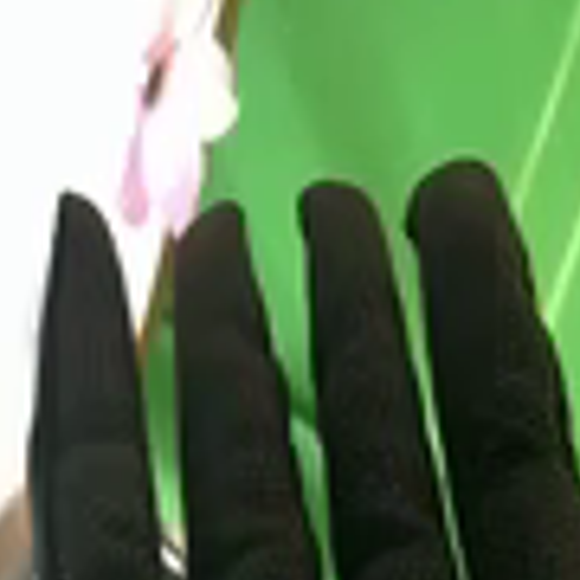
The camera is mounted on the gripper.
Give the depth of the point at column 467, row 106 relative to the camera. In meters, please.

Depth: 1.391 meters.

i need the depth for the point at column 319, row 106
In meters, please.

1.467 meters, roughly.

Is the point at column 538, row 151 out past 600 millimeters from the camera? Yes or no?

yes

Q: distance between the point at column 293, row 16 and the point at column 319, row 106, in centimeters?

It comes to 11.1 centimeters.

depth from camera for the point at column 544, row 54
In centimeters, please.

Around 134.3 centimeters.

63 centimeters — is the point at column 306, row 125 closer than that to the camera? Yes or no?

no

